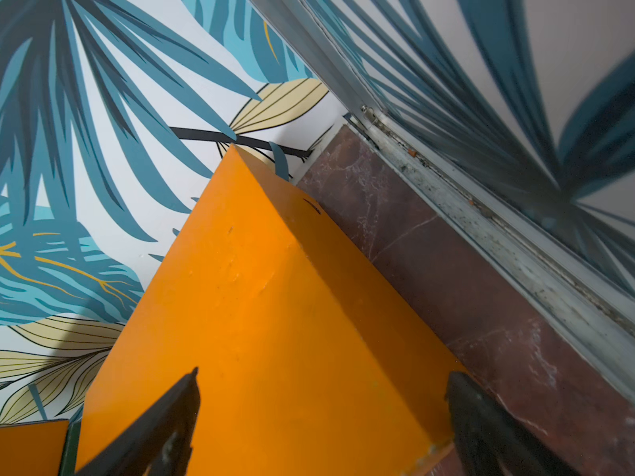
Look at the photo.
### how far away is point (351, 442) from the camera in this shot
About 95 millimetres.

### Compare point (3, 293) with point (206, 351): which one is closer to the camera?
Point (206, 351).

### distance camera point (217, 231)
About 211 millimetres.

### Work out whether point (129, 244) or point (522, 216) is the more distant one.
Point (129, 244).

